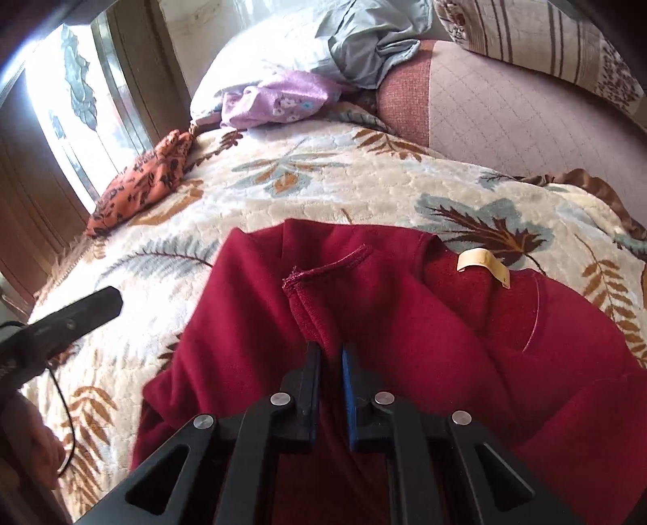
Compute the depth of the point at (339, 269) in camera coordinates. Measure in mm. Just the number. 171
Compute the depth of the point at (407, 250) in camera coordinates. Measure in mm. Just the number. 175
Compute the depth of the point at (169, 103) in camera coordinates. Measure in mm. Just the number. 630
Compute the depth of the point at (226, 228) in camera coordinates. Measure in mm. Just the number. 244
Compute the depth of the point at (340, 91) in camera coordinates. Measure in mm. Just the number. 324
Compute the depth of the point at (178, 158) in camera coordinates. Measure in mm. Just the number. 368
